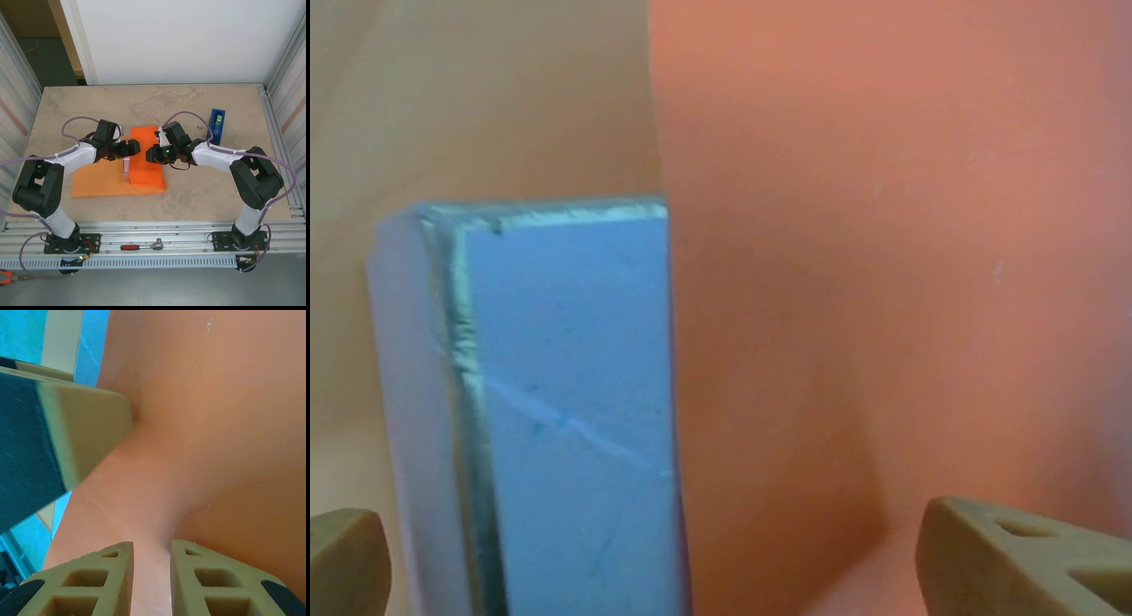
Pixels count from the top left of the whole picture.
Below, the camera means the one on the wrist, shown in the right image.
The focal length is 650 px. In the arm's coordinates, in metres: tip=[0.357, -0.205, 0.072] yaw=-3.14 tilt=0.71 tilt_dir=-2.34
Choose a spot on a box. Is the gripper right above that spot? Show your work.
Box: at (558, 449)
Going straight down, the gripper lands at: (647, 530)
Error right in the picture ≈ -0.021 m
Error up in the picture ≈ 0.016 m
Picture right, in the arm's axes = (cos(yaw), sin(yaw)) = (cos(-3.14), sin(-3.14)) = (-1.000, -0.002)
Picture up, in the arm's axes = (-sin(yaw), cos(yaw)) = (0.002, -1.000)
Move = error right × picture right + error up × picture up = -0.021 × (-1.000, -0.002) + 0.016 × (0.002, -1.000) = (0.021, -0.016) m
Target = tip + move = (0.357, -0.205) + (0.021, -0.016) = (0.378, -0.221) m
Distance to move = √(0.021² + (-0.016)²) = 0.026 m
Lined up (within 0.02 m)? 0.026 ≥ 0.02, so no
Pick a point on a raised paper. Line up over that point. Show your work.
Raised paper: at (895, 233)
Going straight down, the gripper lands at: (647, 530)
Error right in the picture ≈ 0.044 m
Error up in the picture ≈ 0.046 m
Picture right, in the arm's axes = (cos(yaw), sin(yaw)) = (cos(-3.14), sin(-3.14)) = (-1.000, -0.002)
Picture up, in the arm's axes = (-sin(yaw), cos(yaw)) = (0.002, -1.000)
Move = error right × picture right + error up × picture up = 0.044 × (-1.000, -0.002) + 0.046 × (0.002, -1.000) = (-0.044, -0.046) m
Target = tip + move = (0.357, -0.205) + (-0.044, -0.046) = (0.313, -0.251) m
Distance to move = √((-0.044)² + (-0.046)²) = 0.064 m
Lined up already (within 0.02 m)? 0.064 ≥ 0.02, so no
